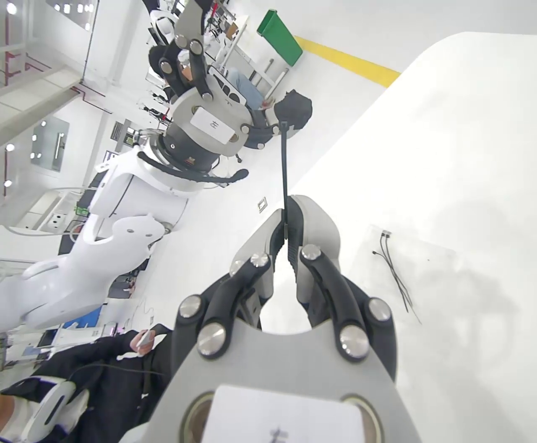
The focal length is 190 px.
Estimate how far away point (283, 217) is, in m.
0.114
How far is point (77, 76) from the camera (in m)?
4.577
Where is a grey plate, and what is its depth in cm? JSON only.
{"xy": [187, 108], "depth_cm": 16.6}
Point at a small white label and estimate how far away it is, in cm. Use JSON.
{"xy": [211, 124], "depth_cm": 18.1}
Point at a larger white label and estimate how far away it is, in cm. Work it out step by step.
Pixel: (285, 420)
Endpoints: (209, 414), (361, 414)
Span in pixels = 361 - 209 = 152 px
Physical span: about 3.5 cm
Depth = focal length * physical span / span in pixels = 190 * 3.5 / 152 = 4.4 cm
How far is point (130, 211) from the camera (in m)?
0.215
